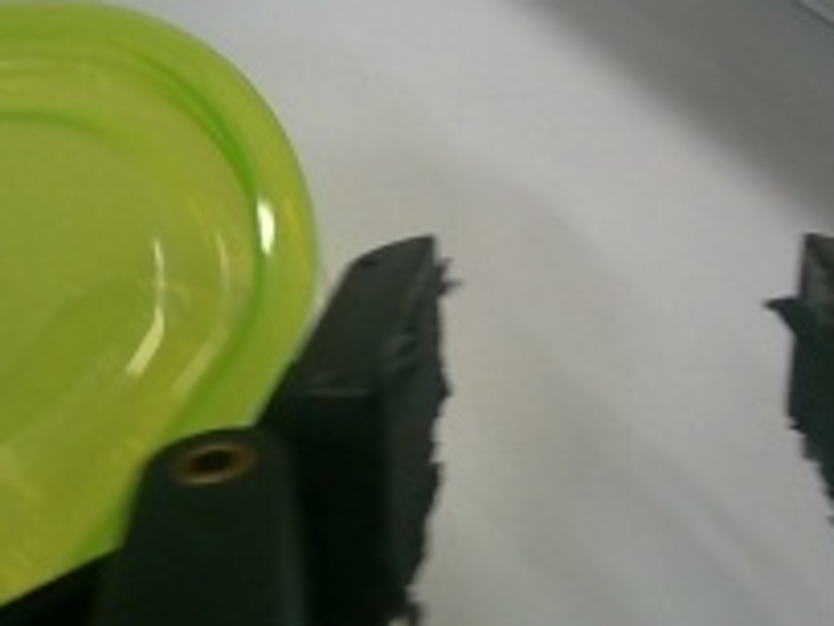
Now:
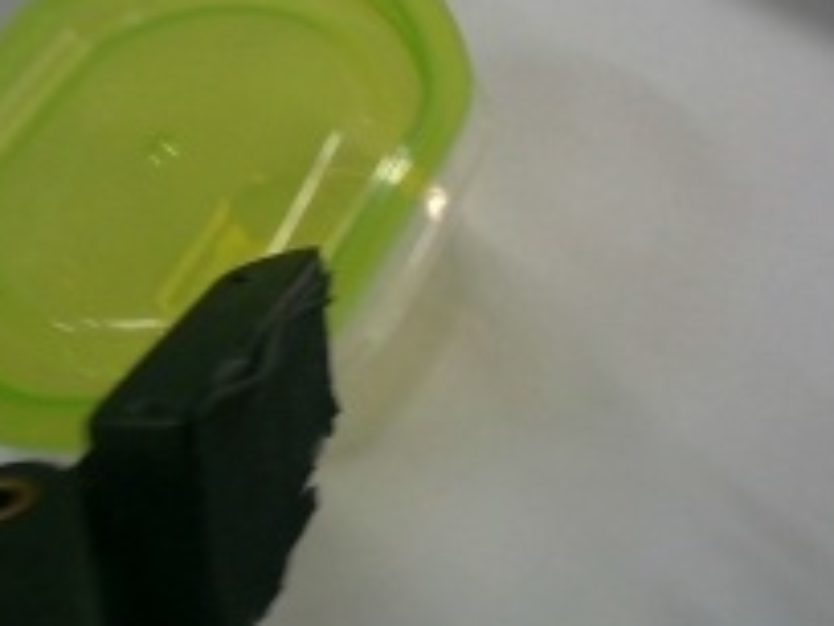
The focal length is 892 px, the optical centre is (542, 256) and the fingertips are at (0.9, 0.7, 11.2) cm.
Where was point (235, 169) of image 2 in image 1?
[4, 337]
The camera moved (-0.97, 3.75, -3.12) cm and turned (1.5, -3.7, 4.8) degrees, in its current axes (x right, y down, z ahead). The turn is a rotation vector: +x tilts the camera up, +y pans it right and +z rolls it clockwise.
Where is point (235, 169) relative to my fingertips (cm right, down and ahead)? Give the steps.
In image 1: (4, 337)
Lens distortion: small
Corrected for the turn = (4, 337) rotated by (-1.5, 3.7, -4.8) degrees = (87, 398)
Shift in y = 398 - 169 = 229 px
Pixels from centre = 398 - 256 = 142 px
Depth = (focal length · move down - pixels from centre · move ahead) / shift = (892 · 3.75 - 142 · (-3.12)) / 229 = (3345 - (-443.04)) / 229 = 3788.04 / 229 = 16.5 cm
Right of the camera = (x - centre x) · depth / focal length = (235 - 542) · 16.5 / 892 = -5.7 cm
Down from the camera = (y - centre y) · depth / focal length = (169 - 256) · 16.5 / 892 = -1.6 cm
From the fingertips = (right, down, depth) - fingertips = (-5.7, -1.6, 16.5) - (0.9, 0.7, 11.2) = (-6.6, -2.3, 5.3) cm
If I closed now, would that point be between the fingertips? no
